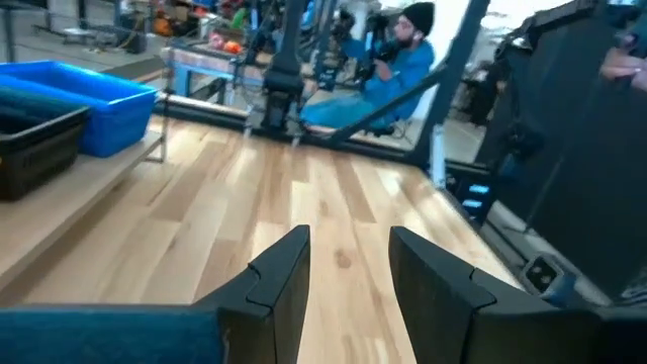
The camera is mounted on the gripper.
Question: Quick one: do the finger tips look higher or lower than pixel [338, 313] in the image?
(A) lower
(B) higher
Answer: (B)

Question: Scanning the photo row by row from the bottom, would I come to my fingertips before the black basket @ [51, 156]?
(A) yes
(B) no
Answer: (A)

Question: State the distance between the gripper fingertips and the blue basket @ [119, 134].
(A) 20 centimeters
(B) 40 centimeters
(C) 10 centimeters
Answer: (B)

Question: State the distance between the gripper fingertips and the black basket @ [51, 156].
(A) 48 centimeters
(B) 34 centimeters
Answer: (B)

